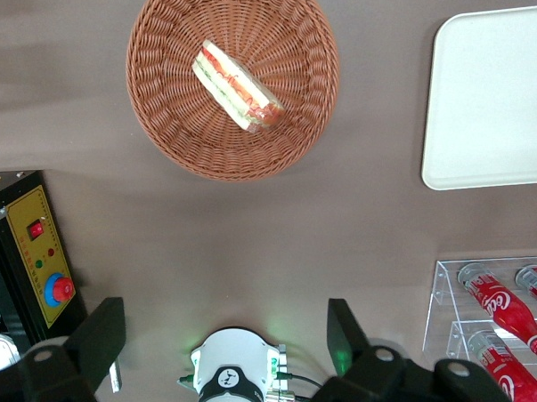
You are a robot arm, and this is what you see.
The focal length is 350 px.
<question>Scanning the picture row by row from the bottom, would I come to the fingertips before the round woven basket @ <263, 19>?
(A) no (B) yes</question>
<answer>(B)</answer>
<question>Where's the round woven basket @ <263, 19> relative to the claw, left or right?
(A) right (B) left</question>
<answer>(A)</answer>
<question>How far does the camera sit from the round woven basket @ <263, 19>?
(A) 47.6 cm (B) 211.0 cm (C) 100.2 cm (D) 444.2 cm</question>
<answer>(A)</answer>
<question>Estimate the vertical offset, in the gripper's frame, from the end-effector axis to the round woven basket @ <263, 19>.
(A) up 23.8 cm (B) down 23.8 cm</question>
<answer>(A)</answer>
